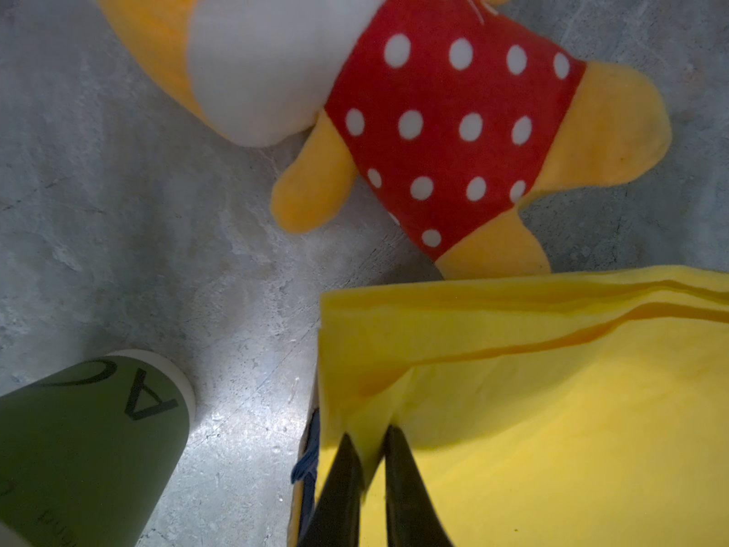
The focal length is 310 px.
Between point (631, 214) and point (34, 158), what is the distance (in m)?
0.309

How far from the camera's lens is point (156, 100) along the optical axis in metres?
0.146

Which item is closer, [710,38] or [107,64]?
[107,64]

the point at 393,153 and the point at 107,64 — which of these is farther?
the point at 107,64

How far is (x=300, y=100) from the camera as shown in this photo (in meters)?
0.104

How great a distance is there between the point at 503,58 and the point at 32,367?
0.811 ft

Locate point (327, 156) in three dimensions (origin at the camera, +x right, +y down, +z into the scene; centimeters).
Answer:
(-1.3, -4.1, 11.6)

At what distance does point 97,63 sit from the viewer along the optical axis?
141mm

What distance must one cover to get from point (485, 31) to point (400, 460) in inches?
4.65

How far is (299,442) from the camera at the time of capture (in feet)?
0.586

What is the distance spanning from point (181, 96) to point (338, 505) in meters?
0.122

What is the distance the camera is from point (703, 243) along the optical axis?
181mm

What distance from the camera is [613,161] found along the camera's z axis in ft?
0.335

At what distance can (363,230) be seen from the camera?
0.536 ft

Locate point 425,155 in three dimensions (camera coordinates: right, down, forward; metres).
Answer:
(0.021, -0.037, 0.103)

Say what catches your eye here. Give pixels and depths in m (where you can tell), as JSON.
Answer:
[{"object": "plush toy", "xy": [441, 132], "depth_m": 0.099}, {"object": "top yellow cloth", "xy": [583, 402]}]

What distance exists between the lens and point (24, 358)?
16.0 centimetres

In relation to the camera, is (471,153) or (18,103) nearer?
(471,153)
